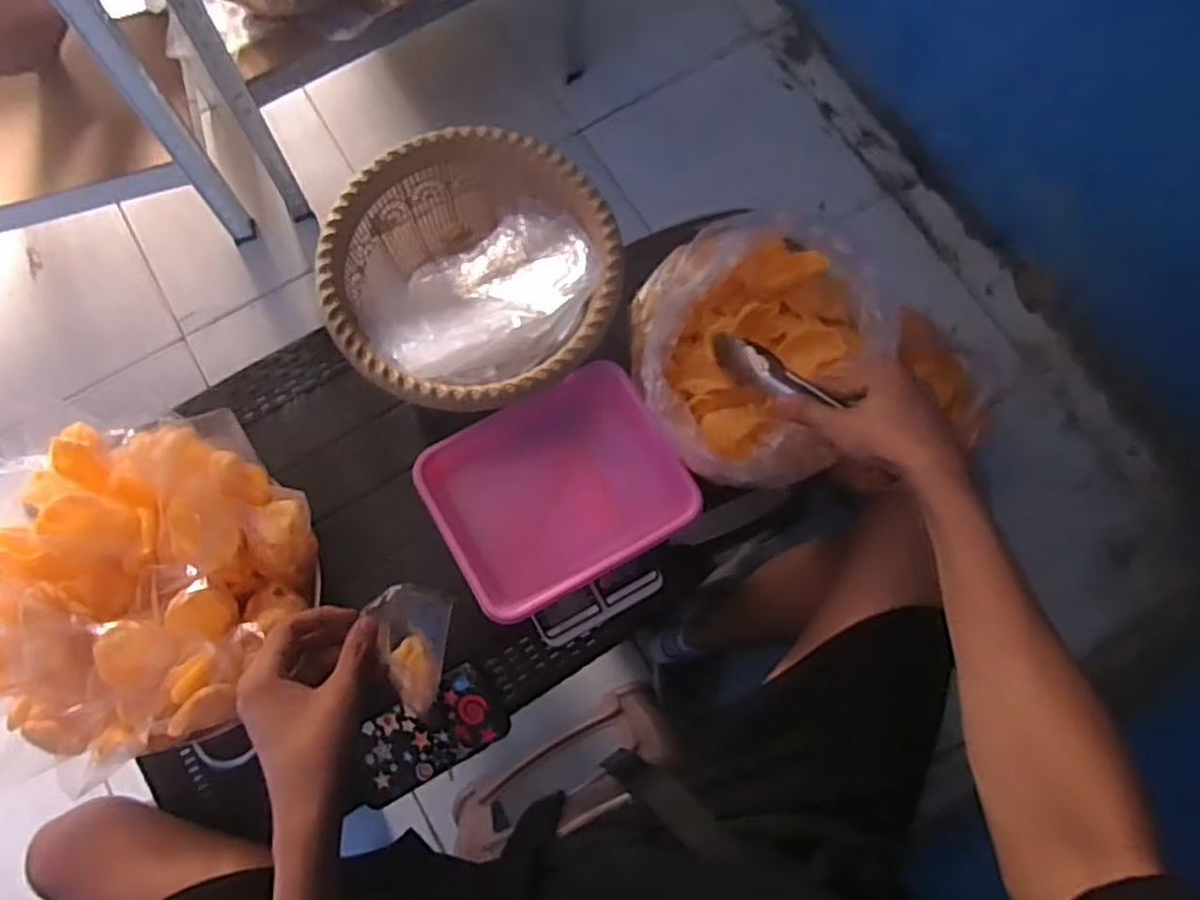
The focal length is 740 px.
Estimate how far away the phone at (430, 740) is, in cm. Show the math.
Opposite edges: (357, 778), (499, 696)
True span parallel to the image plane ≈ 15.5 cm
Apparent span = √((499 - 357)² + (778 - 696)²) = 164 px
Depth = focal length × true span / apparent span = 740 × 15.5 / 164 = 69.9 cm
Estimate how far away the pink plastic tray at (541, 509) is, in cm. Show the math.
Opposite edges: (447, 549), (663, 434)
True span parallel to the image plane ≈ 23.2 cm
Apparent span = √((663 - 447)² + (549 - 434)²) = 245 px
Depth = focal length × true span / apparent span = 740 × 23.2 / 245 = 70.1 cm
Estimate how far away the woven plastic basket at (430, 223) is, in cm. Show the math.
Opposite edges: (314, 269), (623, 269)
True span parallel to the image plane ≈ 30.2 cm
Apparent span = 623 - 314 = 309 px
Depth = focal length × true span / apparent span = 740 × 30.2 / 309 = 72.3 cm
